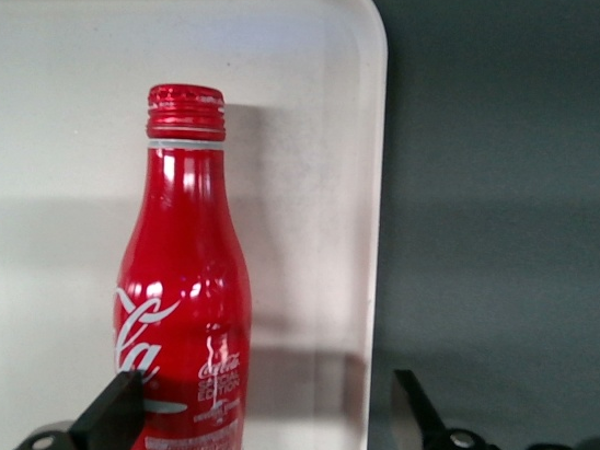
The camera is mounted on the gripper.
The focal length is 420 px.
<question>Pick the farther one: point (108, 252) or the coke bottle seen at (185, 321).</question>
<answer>Point (108, 252).</answer>
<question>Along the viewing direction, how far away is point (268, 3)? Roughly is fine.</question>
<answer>0.18 m.</answer>
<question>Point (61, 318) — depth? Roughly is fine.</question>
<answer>0.20 m.</answer>
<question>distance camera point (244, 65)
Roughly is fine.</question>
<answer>0.18 m.</answer>
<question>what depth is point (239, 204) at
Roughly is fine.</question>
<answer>0.19 m.</answer>
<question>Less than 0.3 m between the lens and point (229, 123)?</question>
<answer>Yes.</answer>
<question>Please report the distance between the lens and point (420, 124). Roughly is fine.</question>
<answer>0.18 m.</answer>
